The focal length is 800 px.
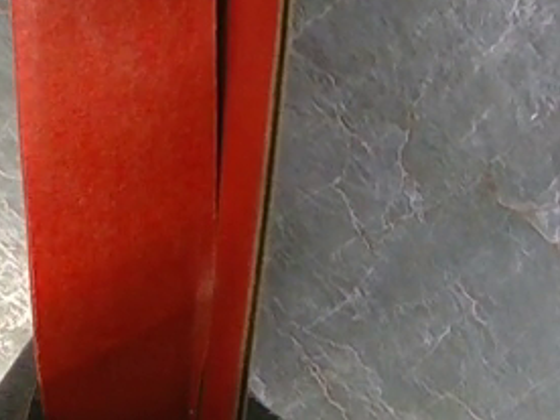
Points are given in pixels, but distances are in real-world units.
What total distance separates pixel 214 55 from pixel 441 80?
99 millimetres

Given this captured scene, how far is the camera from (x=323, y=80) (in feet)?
0.576

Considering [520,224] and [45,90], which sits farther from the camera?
[520,224]

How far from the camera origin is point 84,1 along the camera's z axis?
0.085 m

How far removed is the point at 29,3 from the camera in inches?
3.30

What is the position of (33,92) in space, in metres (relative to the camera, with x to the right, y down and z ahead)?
(-0.027, -0.013, 0.086)

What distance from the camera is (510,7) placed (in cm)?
17.8

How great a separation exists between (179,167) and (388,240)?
101 mm

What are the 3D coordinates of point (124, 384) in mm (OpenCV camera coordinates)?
(-19, 22, 97)

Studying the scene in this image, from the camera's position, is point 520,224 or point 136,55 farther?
point 520,224

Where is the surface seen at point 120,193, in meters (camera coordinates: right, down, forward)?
(-0.019, -0.002, 0.091)

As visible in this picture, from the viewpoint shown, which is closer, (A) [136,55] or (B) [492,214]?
(A) [136,55]

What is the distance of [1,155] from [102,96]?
90 millimetres

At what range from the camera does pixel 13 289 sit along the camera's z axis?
0.174 metres

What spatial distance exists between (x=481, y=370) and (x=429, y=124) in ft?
0.198

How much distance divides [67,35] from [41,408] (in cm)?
4.9

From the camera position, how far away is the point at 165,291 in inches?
3.76

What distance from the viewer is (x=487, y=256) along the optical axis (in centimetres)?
19.0

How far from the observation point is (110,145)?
3.52 inches

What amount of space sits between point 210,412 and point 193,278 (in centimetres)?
1.7

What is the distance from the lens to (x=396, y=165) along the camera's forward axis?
182 millimetres
